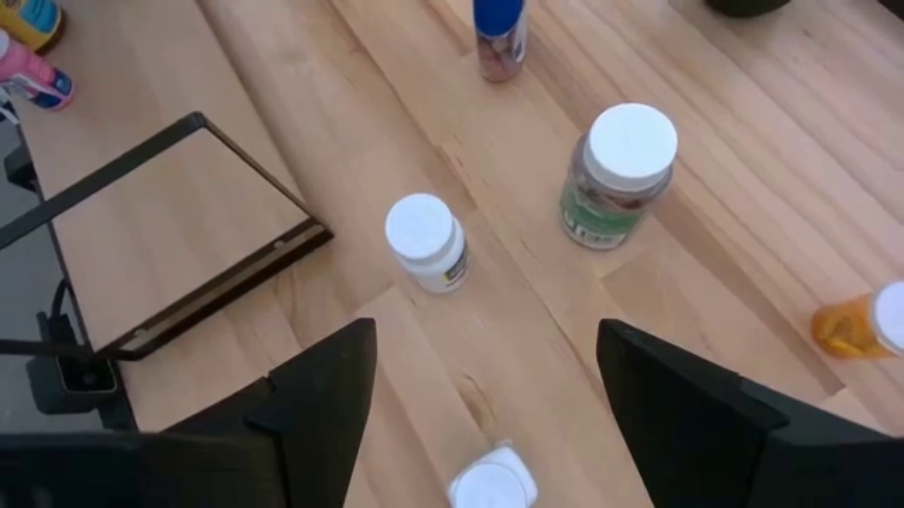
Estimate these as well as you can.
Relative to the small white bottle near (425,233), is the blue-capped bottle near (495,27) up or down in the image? Up.
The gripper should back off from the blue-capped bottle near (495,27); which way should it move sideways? Left.
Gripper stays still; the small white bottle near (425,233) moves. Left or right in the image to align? Right.
